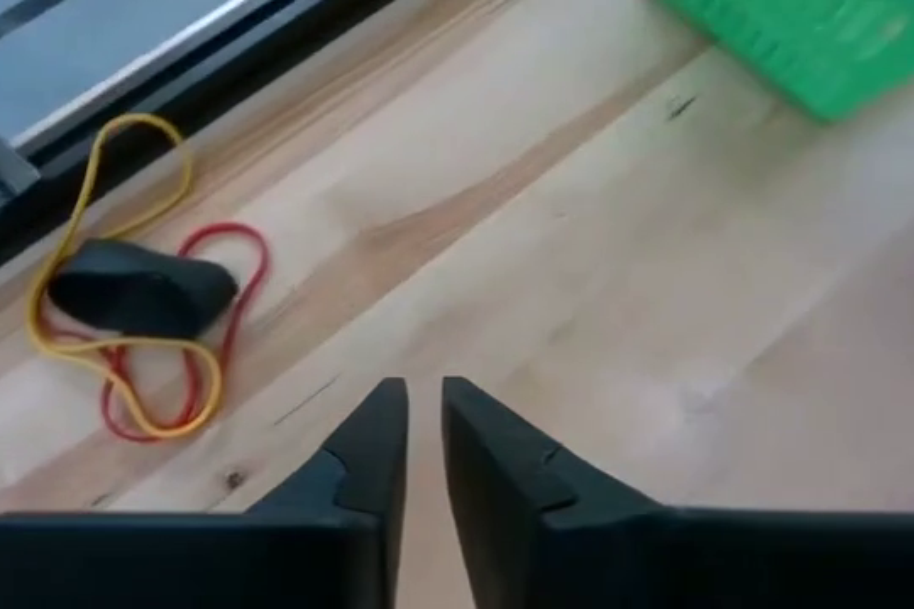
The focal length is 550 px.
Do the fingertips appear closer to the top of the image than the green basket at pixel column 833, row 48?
No
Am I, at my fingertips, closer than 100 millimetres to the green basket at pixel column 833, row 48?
No
